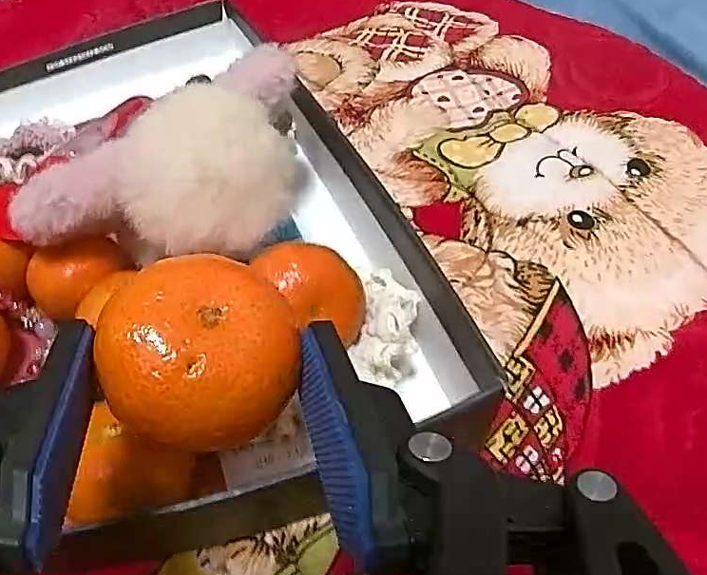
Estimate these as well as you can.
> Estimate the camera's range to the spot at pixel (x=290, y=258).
roughly 17.2 centimeters
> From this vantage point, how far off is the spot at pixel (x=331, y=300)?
roughly 17.1 centimeters
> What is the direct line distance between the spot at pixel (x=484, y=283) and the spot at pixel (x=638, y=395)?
roughly 7.2 centimeters
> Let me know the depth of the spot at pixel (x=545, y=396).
roughly 17.8 centimeters
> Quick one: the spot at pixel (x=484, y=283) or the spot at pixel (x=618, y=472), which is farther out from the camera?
the spot at pixel (x=484, y=283)
